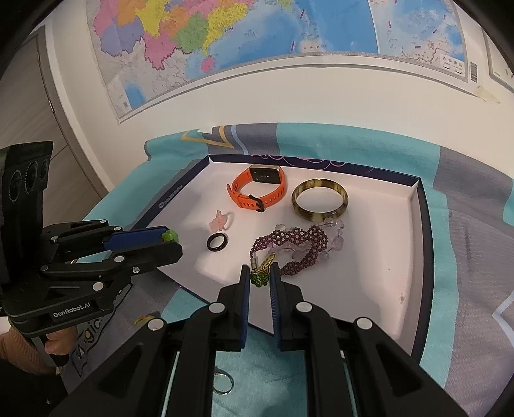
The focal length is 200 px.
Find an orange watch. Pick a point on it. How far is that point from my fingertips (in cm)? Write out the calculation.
Where the fingertips would meet: at (259, 276), depth ~ 12.9 cm
Orange watch: at (268, 174), depth ~ 23.8 cm
Ahead = object depth - fingertip depth = 23.8 - 12.9 = 10.9 cm
Right of the fingertips ~ 1.2 cm
Down from the fingertips ~ -9.5 cm
Straight-line distance = sqrt(ahead**2 + right**2 + down**2) = sqrt(10.9**2 + 1.2**2 + (-9.5)**2) = 14.5 cm
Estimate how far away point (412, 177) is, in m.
0.159
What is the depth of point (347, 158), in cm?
25.3
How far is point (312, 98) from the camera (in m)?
0.238
